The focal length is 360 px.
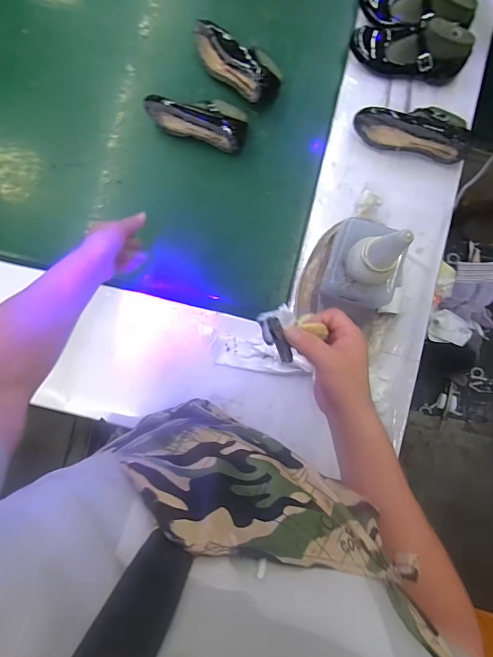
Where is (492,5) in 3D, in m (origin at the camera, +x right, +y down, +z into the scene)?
(0.427, -0.561, 0.625)

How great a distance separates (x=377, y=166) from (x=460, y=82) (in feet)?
0.72

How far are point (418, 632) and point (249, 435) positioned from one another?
205mm

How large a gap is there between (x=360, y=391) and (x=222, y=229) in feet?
1.74

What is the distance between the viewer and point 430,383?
0.76m

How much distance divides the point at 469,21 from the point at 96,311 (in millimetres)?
838

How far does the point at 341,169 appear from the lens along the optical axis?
0.66m

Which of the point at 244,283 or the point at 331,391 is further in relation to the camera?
the point at 244,283

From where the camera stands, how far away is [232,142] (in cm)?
69.2

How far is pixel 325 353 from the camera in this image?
1.286ft

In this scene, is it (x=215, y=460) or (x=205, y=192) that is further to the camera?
(x=205, y=192)

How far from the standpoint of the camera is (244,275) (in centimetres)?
83.3

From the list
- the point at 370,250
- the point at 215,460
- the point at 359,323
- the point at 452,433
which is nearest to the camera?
the point at 215,460

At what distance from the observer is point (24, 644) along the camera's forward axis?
0.14m

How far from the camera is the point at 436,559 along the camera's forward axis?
0.36 m

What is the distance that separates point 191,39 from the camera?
2.507 feet

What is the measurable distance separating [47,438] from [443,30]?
1355 millimetres

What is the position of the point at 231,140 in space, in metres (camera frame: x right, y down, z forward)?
(-0.028, -0.361, 0.690)

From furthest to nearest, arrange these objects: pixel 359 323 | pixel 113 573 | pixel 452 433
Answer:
1. pixel 452 433
2. pixel 359 323
3. pixel 113 573

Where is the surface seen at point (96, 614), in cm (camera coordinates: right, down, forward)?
(-6.3, 12.0, 15.2)

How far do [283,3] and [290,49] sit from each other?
3.90 inches

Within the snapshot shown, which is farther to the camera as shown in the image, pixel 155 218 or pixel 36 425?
pixel 36 425

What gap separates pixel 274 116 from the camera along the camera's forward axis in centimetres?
74.2
